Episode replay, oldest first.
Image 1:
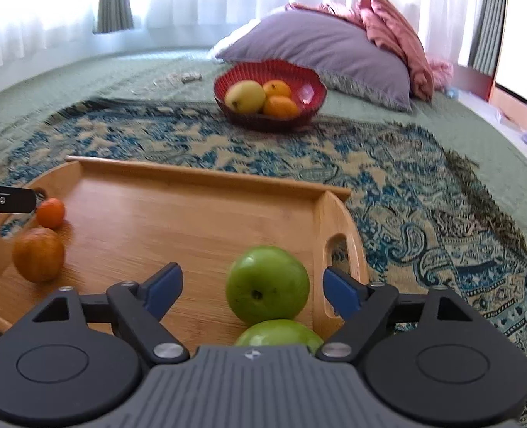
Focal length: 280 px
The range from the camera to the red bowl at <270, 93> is fifty-two centimetres.
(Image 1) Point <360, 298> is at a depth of ten centimetres.
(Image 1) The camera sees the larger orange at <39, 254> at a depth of eighteen centimetres.
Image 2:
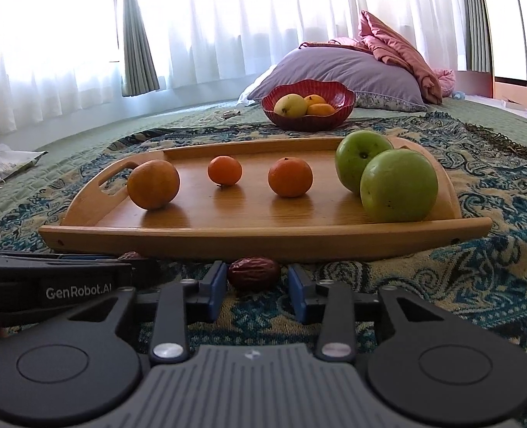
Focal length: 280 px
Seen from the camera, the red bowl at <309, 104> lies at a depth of sixty-two centimetres.
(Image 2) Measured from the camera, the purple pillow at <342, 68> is ninety-one centimetres away.
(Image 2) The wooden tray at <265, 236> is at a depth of eighteen centimetres.
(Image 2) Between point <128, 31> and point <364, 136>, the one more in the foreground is point <364, 136>.
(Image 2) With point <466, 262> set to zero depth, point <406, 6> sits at one hundred ten centimetres.
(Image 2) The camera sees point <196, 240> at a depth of eighteen centimetres.
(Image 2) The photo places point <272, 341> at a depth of thirteen centimetres.
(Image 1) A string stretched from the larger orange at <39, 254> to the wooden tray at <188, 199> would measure seventeen centimetres.
